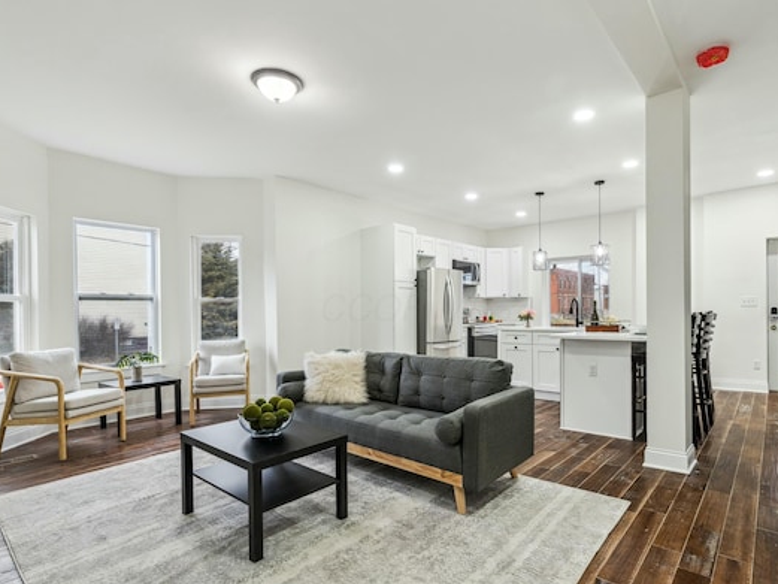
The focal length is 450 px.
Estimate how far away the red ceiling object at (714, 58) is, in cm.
277.1
